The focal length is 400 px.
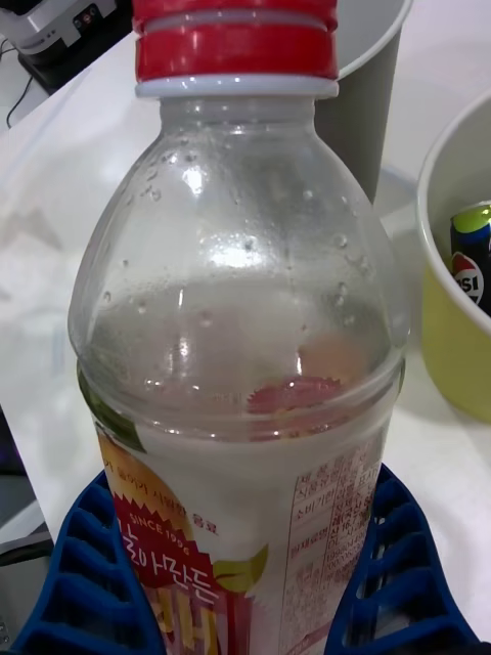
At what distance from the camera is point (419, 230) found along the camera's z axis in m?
0.214

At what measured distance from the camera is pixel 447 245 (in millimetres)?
277

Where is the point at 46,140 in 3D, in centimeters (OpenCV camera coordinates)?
(-36.3, -35.5, 74.2)

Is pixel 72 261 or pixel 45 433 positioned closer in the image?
pixel 45 433

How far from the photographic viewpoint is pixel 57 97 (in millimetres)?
790

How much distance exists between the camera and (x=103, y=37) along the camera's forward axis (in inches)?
74.21

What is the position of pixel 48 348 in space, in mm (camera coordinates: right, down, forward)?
(-262, 24, 544)

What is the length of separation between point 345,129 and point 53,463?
0.470 meters

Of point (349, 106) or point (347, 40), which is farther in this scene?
point (347, 40)

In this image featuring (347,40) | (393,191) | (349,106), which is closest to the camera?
(349,106)

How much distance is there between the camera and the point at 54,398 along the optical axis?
1.669 ft

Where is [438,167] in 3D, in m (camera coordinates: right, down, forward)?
(0.114, -0.095, 0.231)

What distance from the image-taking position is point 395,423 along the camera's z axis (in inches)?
15.45

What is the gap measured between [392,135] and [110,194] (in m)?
0.422

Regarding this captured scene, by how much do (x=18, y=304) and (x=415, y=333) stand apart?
54.4cm

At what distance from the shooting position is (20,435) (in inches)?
19.77

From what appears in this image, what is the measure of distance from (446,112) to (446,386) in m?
0.370

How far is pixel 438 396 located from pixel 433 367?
0.044 m

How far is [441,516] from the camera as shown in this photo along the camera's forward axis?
352mm

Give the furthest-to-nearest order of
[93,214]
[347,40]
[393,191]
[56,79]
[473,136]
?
[56,79] > [93,214] > [393,191] > [347,40] > [473,136]

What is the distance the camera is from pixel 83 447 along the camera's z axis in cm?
47.0

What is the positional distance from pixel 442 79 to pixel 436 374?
0.422 m

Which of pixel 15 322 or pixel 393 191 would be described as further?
pixel 15 322
